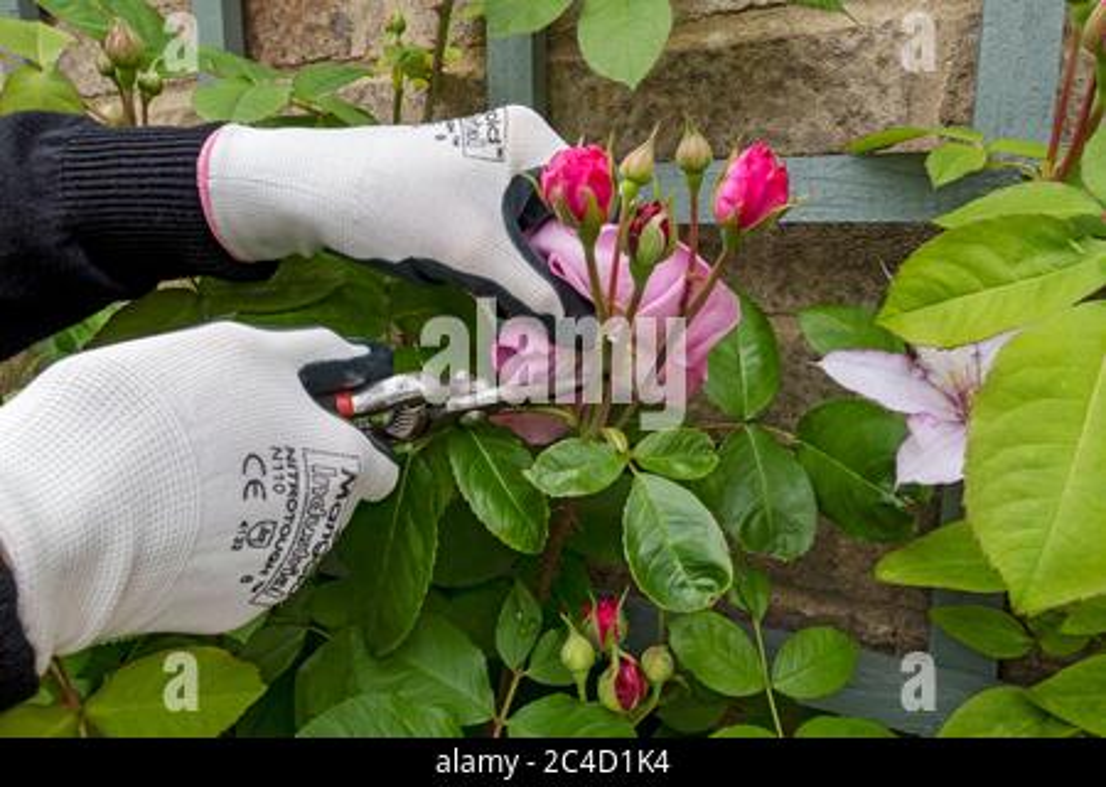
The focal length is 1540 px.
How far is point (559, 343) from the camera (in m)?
0.647
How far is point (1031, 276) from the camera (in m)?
0.545
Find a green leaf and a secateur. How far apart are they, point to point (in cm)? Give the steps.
Green leaf: pixel (399, 549), depth: about 67.5 cm
Secateur: pixel (409, 397), depth: about 64.1 cm
Gap in the image plane: about 6.8 cm
Depth gap = 67.5 - 64.1 = 3.4 cm
Total distance = sqrt(gap in the image plane^2 + depth gap^2) = sqrt(6.8^2 + 3.4^2) = 7.6 cm
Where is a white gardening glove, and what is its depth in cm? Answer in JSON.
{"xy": [392, 200], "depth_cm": 66.2}
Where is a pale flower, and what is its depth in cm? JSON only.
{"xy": [922, 399], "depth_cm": 64.2}
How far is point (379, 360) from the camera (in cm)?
66.6
